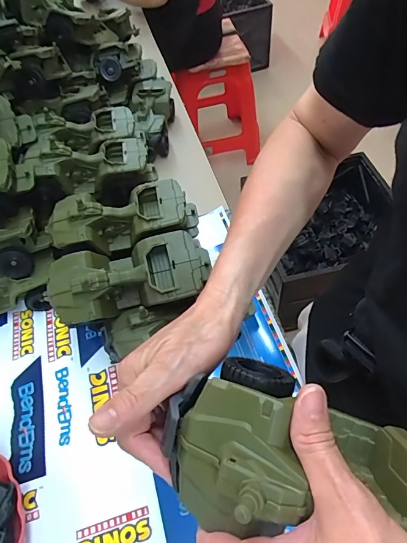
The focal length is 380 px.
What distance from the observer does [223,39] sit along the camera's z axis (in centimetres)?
135.0

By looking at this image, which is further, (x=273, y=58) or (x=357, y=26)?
(x=273, y=58)

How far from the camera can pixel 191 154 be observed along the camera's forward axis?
922 mm

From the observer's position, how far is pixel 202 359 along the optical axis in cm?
22.8

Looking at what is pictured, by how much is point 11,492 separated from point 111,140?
464 millimetres

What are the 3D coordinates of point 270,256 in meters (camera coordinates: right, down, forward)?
(0.053, -0.012, 0.299)

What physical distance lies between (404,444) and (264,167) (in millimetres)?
230

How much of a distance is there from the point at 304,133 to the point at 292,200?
6.2 cm

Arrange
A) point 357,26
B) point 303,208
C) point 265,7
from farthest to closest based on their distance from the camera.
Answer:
point 265,7 > point 303,208 > point 357,26

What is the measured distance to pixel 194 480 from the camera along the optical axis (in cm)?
20.1

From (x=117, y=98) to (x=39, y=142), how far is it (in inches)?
10.30

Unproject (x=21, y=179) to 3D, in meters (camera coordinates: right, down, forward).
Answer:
(-0.236, -0.118, 0.487)

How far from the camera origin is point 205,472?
0.196m

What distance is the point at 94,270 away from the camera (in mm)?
426

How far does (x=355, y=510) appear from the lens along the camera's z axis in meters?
0.151

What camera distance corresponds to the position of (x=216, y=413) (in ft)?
0.651

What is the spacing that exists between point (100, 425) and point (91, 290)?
22.6cm

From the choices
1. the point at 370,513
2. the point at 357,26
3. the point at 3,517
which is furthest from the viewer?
the point at 3,517

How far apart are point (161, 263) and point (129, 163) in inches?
6.67

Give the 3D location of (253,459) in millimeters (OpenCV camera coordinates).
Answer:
(24, 91, 183)

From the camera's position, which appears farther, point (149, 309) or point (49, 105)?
point (49, 105)

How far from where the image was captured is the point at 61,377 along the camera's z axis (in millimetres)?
501

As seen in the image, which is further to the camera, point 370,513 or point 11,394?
point 11,394
